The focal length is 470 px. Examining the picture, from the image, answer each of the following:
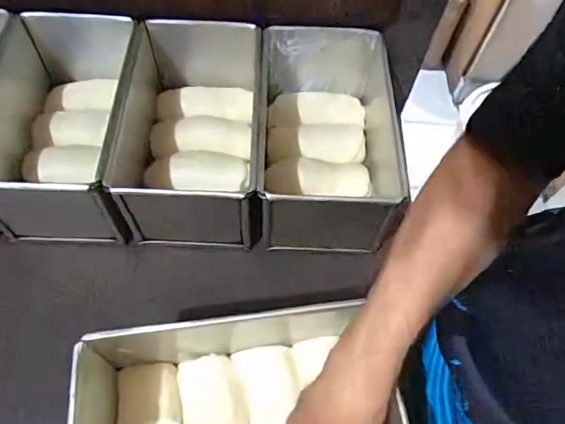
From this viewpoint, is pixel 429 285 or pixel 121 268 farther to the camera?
pixel 121 268

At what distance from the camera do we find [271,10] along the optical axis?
579 mm

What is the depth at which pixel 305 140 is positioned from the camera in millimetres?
624

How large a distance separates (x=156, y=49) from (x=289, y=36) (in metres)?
0.18

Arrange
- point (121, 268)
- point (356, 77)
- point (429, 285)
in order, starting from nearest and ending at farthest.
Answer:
1. point (429, 285)
2. point (121, 268)
3. point (356, 77)

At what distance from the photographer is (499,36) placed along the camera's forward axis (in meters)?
1.50

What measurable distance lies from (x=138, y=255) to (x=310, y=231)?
8.49 inches

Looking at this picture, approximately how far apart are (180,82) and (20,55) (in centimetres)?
20.3

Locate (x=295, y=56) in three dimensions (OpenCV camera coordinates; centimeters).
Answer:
(1.7, -21.1, 63.5)

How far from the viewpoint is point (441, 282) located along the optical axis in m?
0.36

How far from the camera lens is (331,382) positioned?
37.7 centimetres

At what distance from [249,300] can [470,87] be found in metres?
1.38

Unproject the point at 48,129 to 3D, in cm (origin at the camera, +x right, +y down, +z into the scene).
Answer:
(-30.1, -10.7, 60.6)

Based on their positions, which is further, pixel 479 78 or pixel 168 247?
pixel 479 78

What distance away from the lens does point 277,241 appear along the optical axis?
59.2 cm

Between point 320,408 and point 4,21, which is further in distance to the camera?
point 4,21

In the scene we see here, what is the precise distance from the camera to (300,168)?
0.61m

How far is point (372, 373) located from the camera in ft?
1.18

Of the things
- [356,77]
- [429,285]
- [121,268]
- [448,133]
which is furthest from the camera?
[448,133]

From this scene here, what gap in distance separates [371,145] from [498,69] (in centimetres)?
116.5

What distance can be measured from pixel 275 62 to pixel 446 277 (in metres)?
0.40

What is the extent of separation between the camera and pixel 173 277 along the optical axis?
579 millimetres

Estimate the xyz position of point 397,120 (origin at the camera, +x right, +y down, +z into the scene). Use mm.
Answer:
(158, -126, 646)
